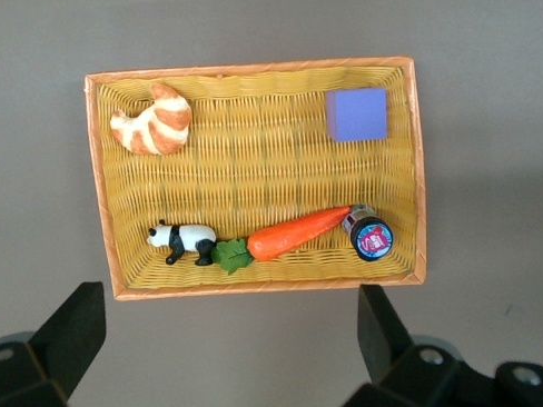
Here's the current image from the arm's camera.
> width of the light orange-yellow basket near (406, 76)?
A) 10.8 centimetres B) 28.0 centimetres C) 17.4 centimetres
B) 28.0 centimetres
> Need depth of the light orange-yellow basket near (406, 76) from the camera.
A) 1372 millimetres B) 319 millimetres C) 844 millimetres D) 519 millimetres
D) 519 millimetres
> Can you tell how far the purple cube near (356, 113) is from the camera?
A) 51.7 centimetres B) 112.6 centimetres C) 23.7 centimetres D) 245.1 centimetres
A) 51.7 centimetres
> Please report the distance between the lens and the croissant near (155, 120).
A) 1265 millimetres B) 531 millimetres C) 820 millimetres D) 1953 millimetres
B) 531 millimetres
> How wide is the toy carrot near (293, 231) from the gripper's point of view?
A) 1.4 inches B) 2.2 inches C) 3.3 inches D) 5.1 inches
A) 1.4 inches
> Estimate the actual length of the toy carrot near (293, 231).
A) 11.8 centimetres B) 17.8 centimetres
B) 17.8 centimetres
